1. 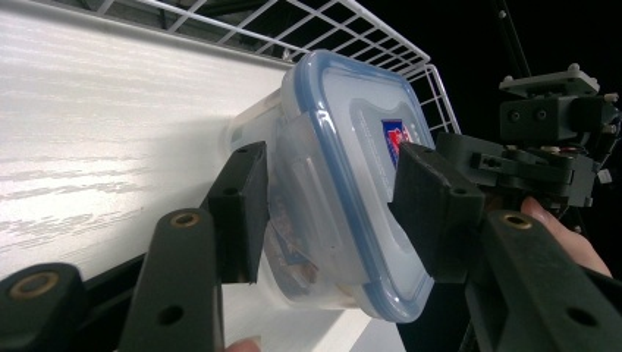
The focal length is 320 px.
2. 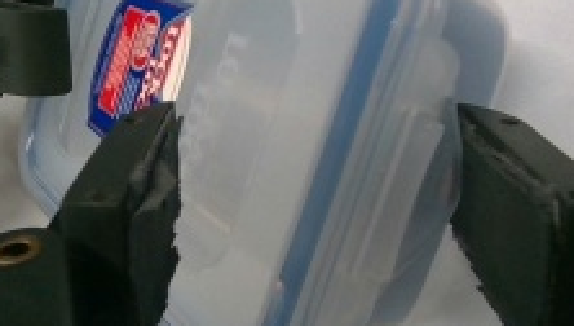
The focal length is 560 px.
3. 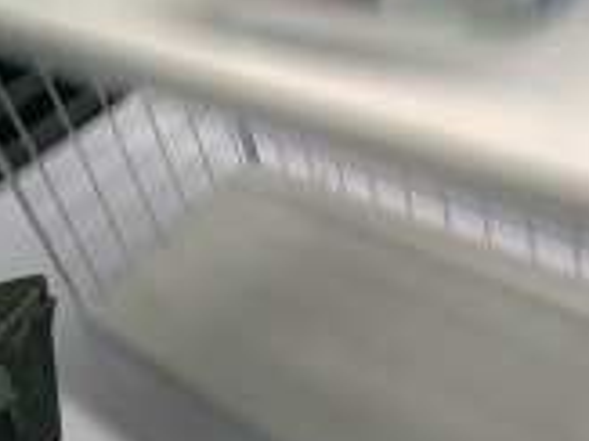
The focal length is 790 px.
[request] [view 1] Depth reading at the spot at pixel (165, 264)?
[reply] 6 cm
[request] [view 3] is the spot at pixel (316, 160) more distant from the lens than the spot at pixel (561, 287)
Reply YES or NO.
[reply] YES
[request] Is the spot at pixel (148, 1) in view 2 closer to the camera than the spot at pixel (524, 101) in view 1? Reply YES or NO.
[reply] YES
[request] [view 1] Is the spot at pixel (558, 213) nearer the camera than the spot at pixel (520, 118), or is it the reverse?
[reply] the spot at pixel (558, 213)
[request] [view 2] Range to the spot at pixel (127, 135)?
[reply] 8 cm
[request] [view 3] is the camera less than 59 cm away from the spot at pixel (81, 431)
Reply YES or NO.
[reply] YES
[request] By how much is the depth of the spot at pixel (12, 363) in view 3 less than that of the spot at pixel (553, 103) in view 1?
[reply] 13 cm
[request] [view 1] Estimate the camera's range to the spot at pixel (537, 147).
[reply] 23 cm
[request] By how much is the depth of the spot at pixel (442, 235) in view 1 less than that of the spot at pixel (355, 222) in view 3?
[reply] 41 cm
